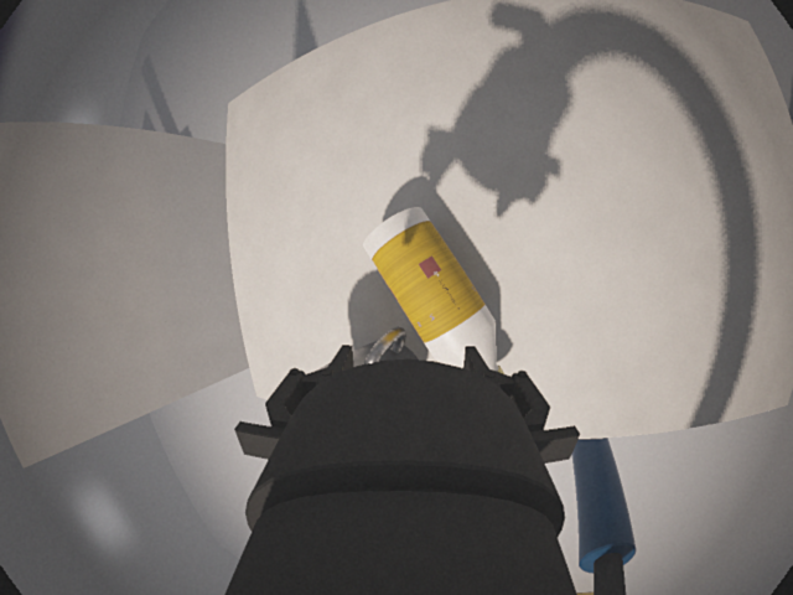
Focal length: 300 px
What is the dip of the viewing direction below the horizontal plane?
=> roughly 64 deg
